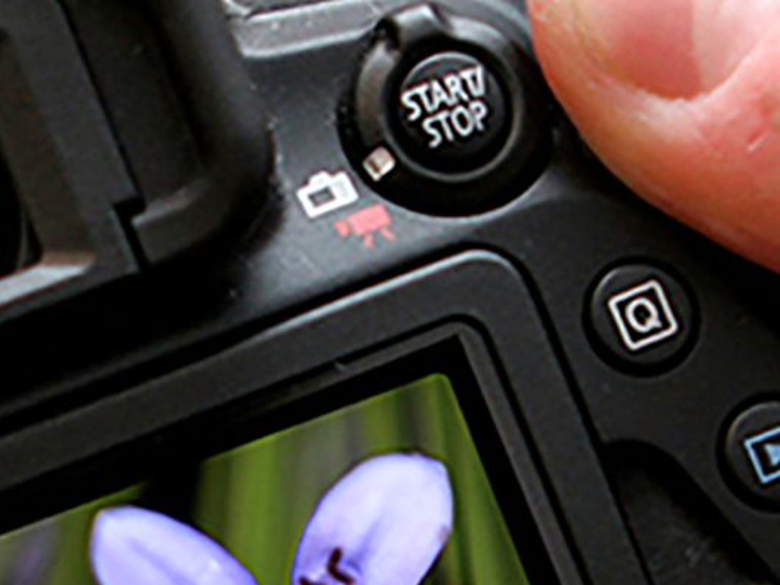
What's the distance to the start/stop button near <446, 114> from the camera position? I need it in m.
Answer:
Roughly 0.173 m.
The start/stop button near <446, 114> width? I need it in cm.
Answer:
Roughly 1.2 cm.
